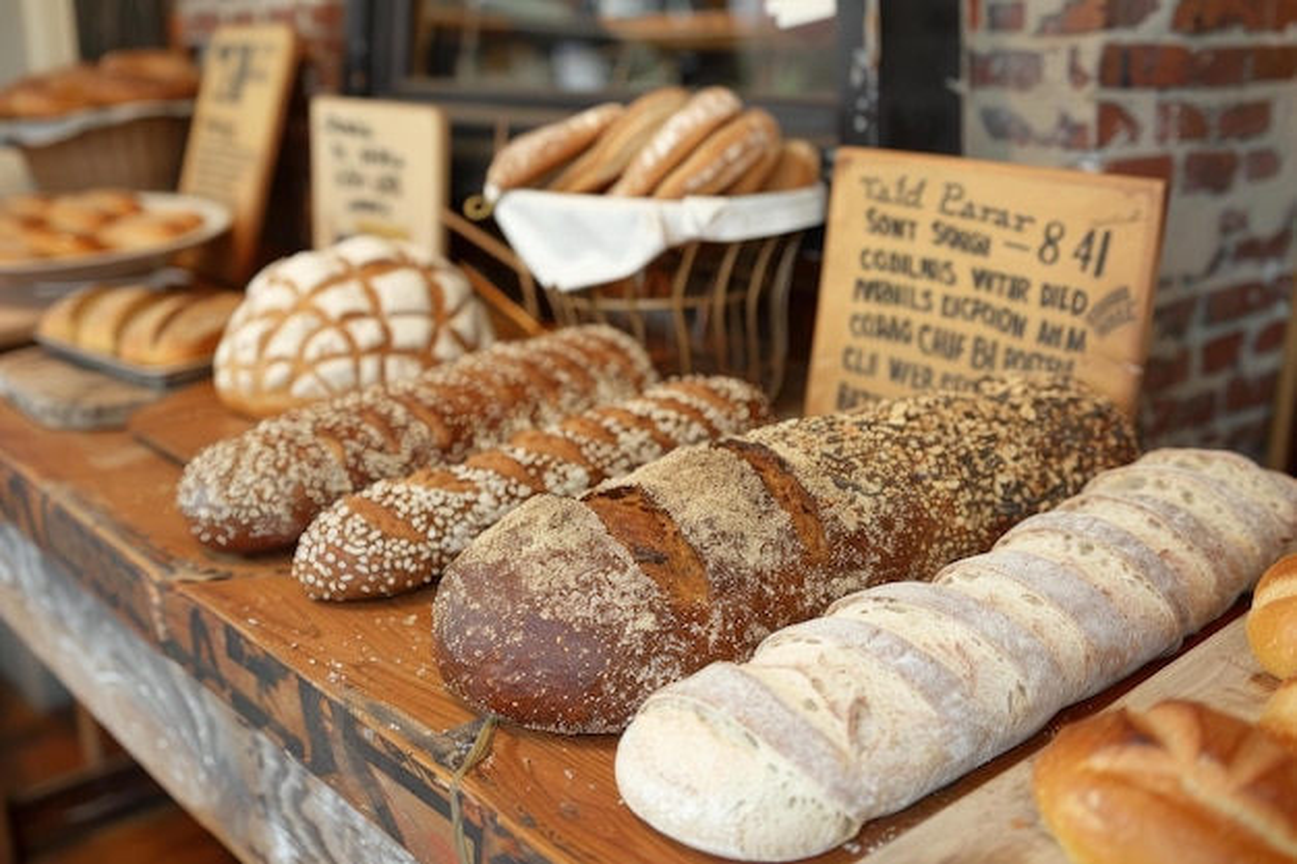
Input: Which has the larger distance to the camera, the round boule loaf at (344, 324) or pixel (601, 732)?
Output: the round boule loaf at (344, 324)
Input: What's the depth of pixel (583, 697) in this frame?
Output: 1.03 m
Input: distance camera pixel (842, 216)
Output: 1.39 m
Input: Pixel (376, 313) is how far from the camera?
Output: 1.48 m
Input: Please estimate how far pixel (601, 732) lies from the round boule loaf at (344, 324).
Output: 0.53 m
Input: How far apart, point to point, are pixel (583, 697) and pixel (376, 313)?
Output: 0.54 m
